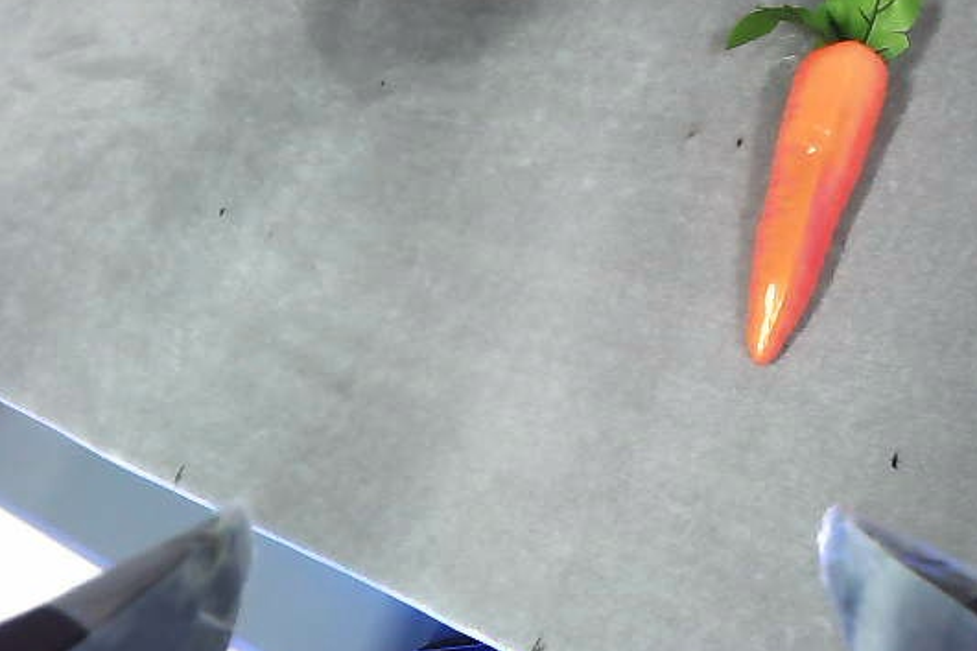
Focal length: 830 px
lateral and vertical gripper move to the carrot located at [819, 189] (mm; use signs: + is right and down): (+114, -18)
fingertip plane to the carrot located at [819, 189] (mm): 232
